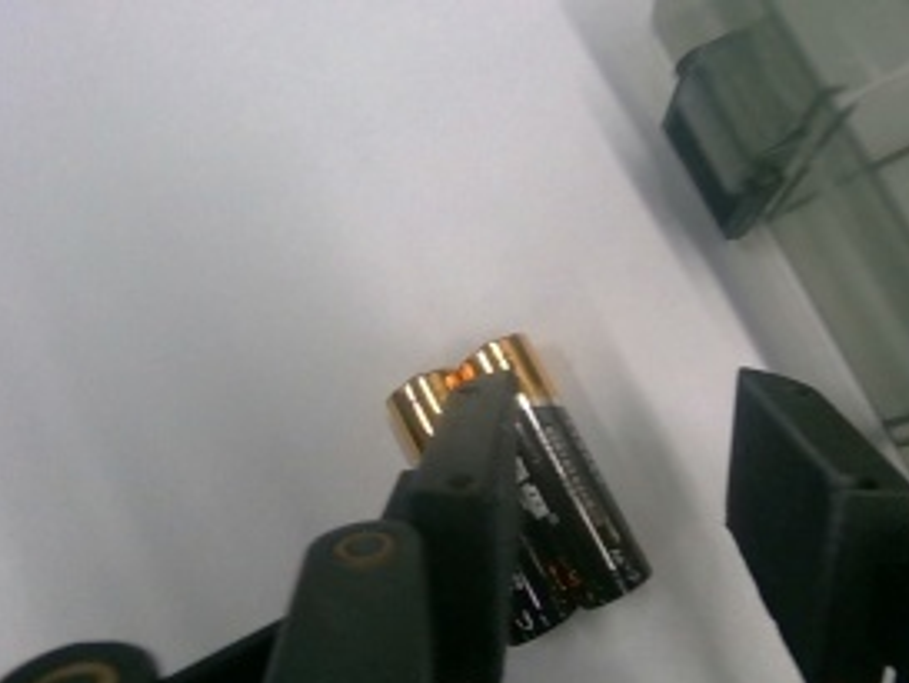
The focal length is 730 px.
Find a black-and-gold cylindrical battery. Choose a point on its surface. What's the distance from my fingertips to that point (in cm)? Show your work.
Where the fingertips would meet: pixel (615, 441), depth ≈ 11.2 cm
Black-and-gold cylindrical battery: pixel (567, 498), depth ≈ 12.2 cm
Ahead = object depth - fingertip depth = 12.2 - 11.2 = 1.0 cm
Right of the fingertips ≈ -0.7 cm
Down from the fingertips ≈ 1.0 cm
Total distance = sqrt(ahead^2 + right^2 + down^2) = sqrt(1.0^2 + (-0.7)^2 + 1.0^2) = 1.6 cm
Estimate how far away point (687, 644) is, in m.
0.13
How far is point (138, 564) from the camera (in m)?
0.14
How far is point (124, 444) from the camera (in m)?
0.14
